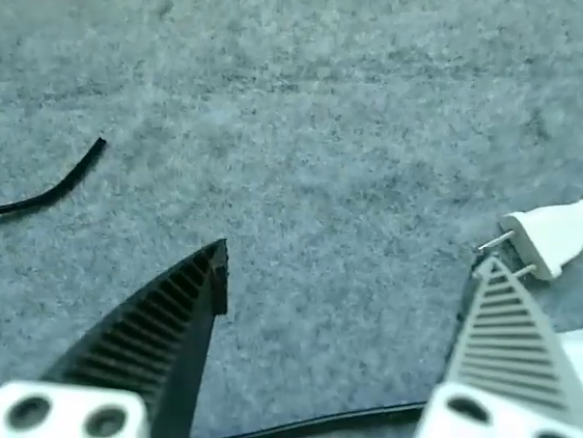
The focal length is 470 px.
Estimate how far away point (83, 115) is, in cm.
20.5
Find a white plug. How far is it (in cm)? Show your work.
Location: (547, 236)
Endpoints: (527, 212), (539, 279)
Apparent size = sqrt((539 - 527)**2 + (279 - 212)**2) = 68 px
Real size ~ 2.3 cm
Depth = focal length * real size / apparent size = 470 * 2.3 / 68 = 15.9 cm
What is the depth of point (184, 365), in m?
0.094
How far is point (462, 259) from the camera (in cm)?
16.7
